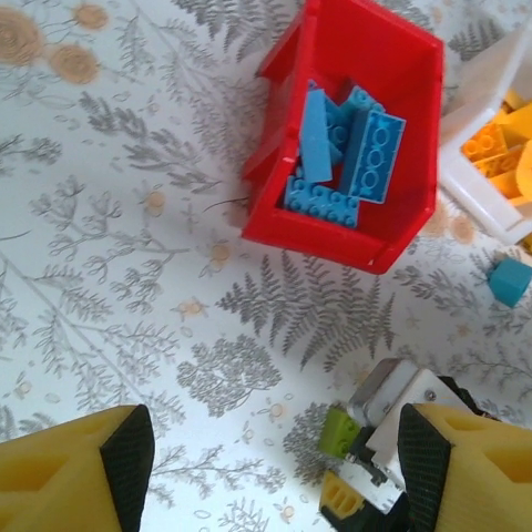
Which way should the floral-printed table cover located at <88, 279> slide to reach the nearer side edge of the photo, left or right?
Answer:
left
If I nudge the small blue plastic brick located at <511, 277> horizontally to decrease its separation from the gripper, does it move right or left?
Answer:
left
